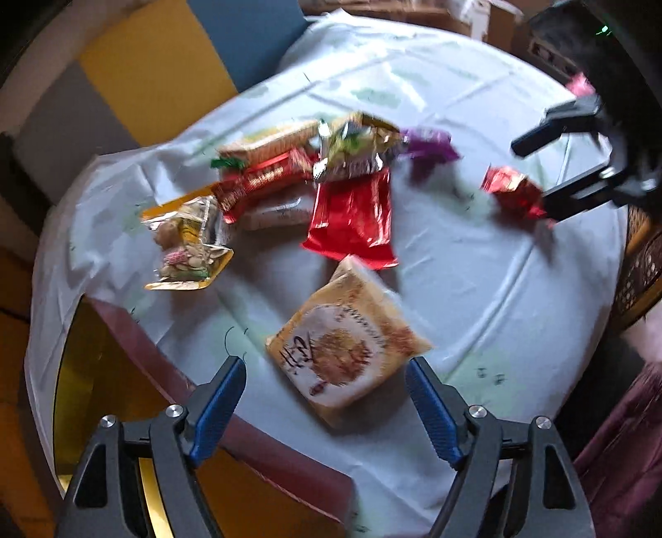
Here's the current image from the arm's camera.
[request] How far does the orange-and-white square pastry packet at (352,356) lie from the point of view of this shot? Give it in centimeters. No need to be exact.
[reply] Around 13 cm
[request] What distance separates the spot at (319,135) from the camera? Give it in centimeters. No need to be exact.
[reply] Around 19 cm
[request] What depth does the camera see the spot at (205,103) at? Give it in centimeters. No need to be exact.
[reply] Around 60 cm
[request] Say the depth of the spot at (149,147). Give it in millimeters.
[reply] Around 531 mm
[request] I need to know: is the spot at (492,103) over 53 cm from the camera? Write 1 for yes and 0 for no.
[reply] 0
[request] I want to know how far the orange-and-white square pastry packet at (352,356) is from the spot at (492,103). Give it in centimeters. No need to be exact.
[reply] Around 38 cm
